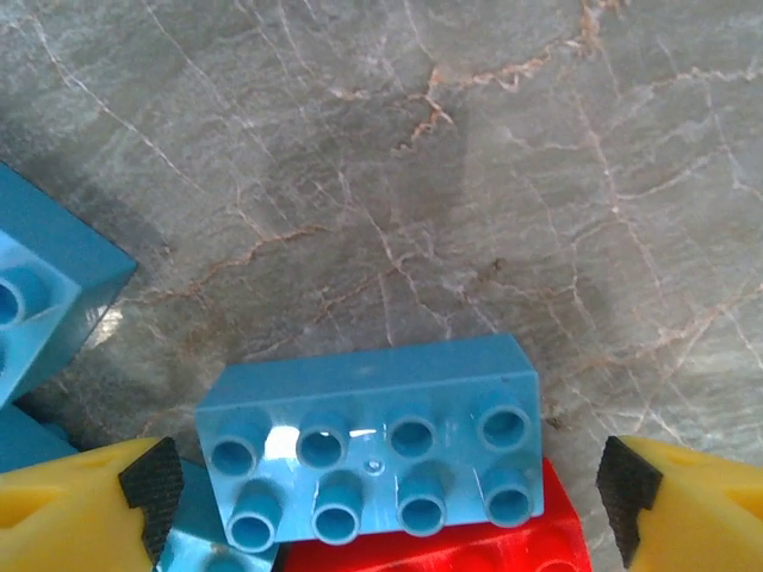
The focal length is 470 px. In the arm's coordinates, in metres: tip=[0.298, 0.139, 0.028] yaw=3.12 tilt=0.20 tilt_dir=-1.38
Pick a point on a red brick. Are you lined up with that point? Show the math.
Red brick: at (477, 554)
Going straight down, the gripper lands at: (388, 457)
Error right in the picture: about 0.018 m
Error up in the picture: about -0.023 m
Picture right, in the arm's axes = (cos(yaw), sin(yaw)) = (cos(3.12), sin(3.12)) = (-1.000, 0.022)
Picture up, in the arm's axes = (-sin(yaw), cos(yaw)) = (-0.022, -1.000)
Move = error right * picture right + error up * picture up = 0.018 * (-1.000, 0.022) + (-0.023) * (-0.022, -1.000) = (-0.017, 0.023) m
Target = tip + move = (0.298, 0.139) + (-0.017, 0.023) = (0.281, 0.162) m
Length of the move = sqrt((-0.017)^2 + 0.023^2) = 0.029 m
Lined up (within 0.02 m)? 0.029 >= 0.02, so no
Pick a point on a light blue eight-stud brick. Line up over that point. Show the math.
Light blue eight-stud brick: at (377, 434)
Going straight down, the gripper lands at: (388, 457)
Error right in the picture: about -0.002 m
Error up in the picture: about 0.009 m
Picture right, in the arm's axes = (cos(yaw), sin(yaw)) = (cos(3.12), sin(3.12)) = (-1.000, 0.022)
Picture up, in the arm's axes = (-sin(yaw), cos(yaw)) = (-0.022, -1.000)
Move = error right * picture right + error up * picture up = -0.002 * (-1.000, 0.022) + 0.009 * (-0.022, -1.000) = (0.002, -0.009) m
Target = tip + move = (0.298, 0.139) + (0.002, -0.009) = (0.300, 0.130) m
Length of the move = sqrt(0.002^2 + (-0.009)^2) = 0.009 m
Lined up already (within 0.02 m)? 0.009 < 0.02, so yes
